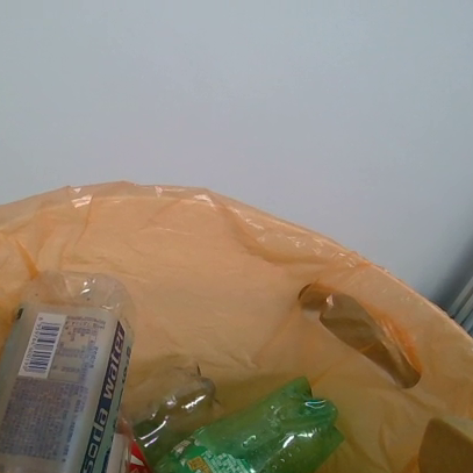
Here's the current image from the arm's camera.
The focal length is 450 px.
jaw alignment to the green bottle at [233, 464] (millimetres; positive means right and up) ... (+25, -140)
end effector to the green bottle at [233, 464] axial (millimetres) ... 117
